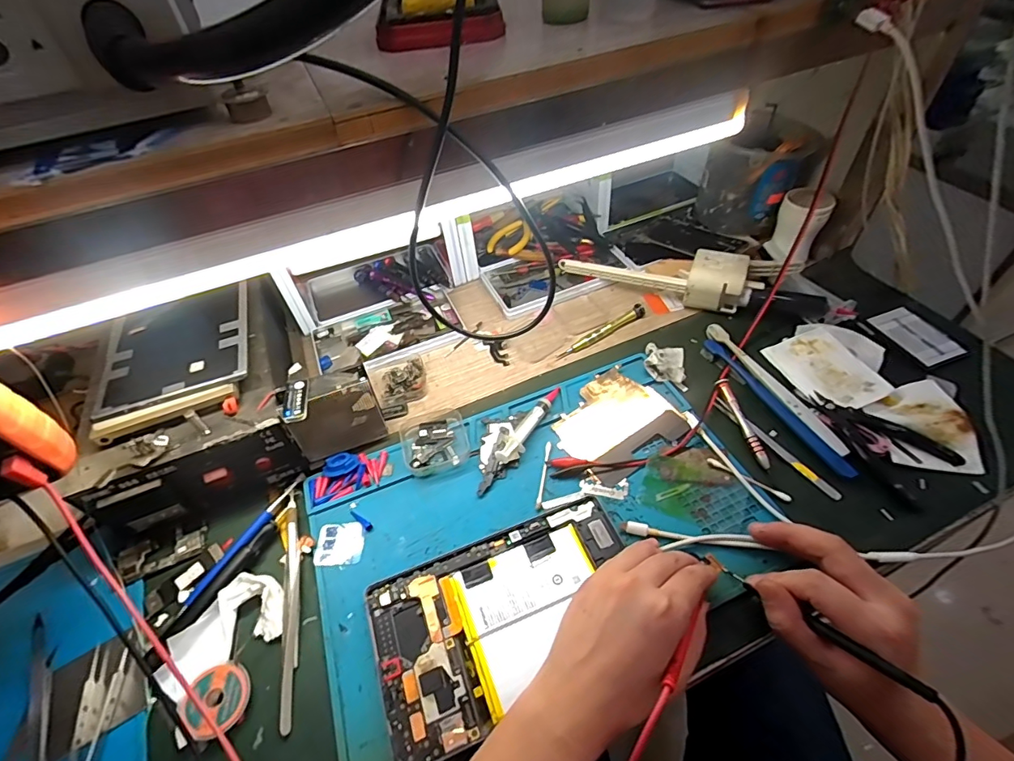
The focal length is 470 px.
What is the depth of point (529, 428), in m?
0.460
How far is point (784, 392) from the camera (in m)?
0.475
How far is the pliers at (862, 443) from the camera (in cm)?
42.8
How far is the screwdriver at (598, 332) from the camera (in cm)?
55.7
